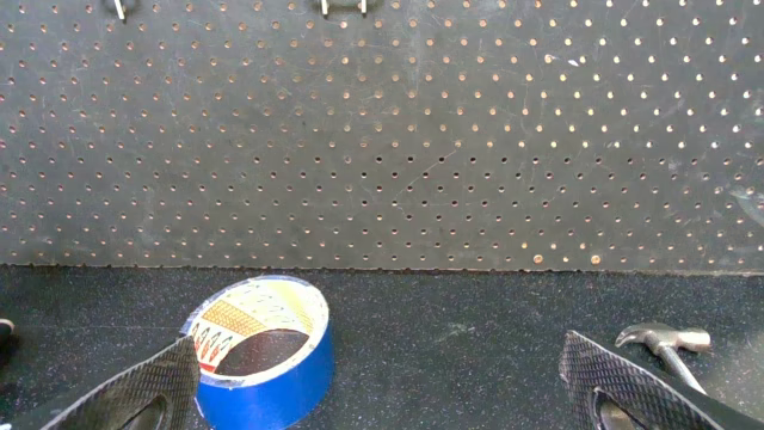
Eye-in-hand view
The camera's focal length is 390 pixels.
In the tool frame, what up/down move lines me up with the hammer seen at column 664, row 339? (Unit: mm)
129 down
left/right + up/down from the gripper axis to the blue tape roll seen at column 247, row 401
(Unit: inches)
2.9 to the left, 4.5 down
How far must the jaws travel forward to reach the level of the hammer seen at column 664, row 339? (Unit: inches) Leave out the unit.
5.1
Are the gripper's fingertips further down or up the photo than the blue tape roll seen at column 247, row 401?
up
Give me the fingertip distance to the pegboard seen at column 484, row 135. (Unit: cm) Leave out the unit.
24.8
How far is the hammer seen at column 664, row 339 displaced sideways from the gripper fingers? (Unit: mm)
196 to the right
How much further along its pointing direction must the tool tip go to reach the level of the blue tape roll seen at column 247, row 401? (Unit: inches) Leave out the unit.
2.6
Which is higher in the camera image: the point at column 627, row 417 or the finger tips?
the finger tips
